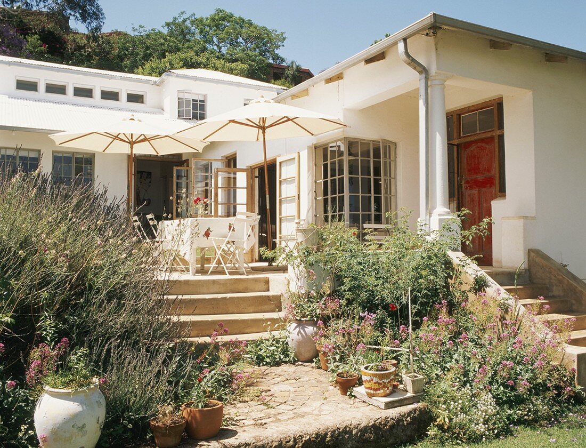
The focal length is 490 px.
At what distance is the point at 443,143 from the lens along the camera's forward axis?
6.54m

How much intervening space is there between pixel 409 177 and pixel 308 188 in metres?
1.81

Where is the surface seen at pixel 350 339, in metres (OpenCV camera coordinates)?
(0.60, 1.19, 5.07)

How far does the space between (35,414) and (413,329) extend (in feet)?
12.1

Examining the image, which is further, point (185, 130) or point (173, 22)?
point (173, 22)

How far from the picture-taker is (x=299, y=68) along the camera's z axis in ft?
108

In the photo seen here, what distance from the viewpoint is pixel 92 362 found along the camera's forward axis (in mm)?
3660

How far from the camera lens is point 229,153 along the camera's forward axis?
38.4 feet

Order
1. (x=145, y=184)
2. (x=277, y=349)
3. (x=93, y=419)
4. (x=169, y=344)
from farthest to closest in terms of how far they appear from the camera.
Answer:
1. (x=145, y=184)
2. (x=277, y=349)
3. (x=169, y=344)
4. (x=93, y=419)

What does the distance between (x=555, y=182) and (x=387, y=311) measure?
376 centimetres

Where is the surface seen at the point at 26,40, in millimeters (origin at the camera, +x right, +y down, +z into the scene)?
(-13683, -9410, 25266)

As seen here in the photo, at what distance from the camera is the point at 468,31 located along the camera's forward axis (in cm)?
639

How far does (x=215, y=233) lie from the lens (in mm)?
7379

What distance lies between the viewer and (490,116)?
322 inches

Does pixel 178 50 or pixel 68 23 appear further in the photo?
pixel 178 50

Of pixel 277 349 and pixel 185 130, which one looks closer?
pixel 277 349

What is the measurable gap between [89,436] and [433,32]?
5.83 metres

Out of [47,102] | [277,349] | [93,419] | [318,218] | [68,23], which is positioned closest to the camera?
[93,419]

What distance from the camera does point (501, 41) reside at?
679 cm

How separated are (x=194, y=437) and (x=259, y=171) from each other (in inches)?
307

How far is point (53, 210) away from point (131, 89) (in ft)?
40.0

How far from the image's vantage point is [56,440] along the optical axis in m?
2.98

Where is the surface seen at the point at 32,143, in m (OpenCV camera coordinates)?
(-6.33, -1.96, 11.96)
